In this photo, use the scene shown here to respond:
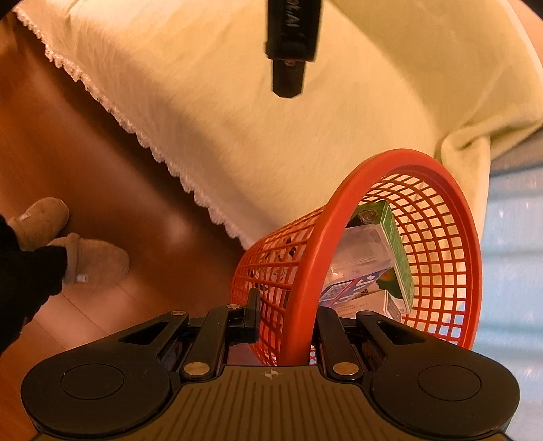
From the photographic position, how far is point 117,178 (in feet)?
1.901

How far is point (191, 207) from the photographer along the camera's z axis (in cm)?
66.9

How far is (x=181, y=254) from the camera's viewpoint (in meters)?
0.656

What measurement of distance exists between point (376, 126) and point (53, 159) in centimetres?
85.2

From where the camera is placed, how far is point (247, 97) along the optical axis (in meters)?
0.333

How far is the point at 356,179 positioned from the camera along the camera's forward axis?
0.096 m

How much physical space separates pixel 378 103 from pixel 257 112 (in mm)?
359

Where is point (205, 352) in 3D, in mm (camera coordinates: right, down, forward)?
(-13, 32, 61)

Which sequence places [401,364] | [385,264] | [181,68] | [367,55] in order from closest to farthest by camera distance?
[401,364] → [385,264] → [181,68] → [367,55]

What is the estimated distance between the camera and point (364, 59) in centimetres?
45.8

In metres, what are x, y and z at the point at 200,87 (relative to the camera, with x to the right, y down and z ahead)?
(-0.080, -0.227, 0.310)

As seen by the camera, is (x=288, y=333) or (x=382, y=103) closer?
(x=288, y=333)

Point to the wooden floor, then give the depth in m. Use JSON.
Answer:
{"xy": [112, 190], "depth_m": 0.574}

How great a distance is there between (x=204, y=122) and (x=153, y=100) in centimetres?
10.4

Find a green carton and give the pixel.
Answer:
[395,244]

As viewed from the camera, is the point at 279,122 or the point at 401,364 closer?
the point at 401,364

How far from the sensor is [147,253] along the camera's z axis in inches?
24.25

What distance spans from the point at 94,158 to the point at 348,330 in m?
0.715

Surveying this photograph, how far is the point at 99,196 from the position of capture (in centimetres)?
55.7

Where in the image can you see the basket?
(441, 210)
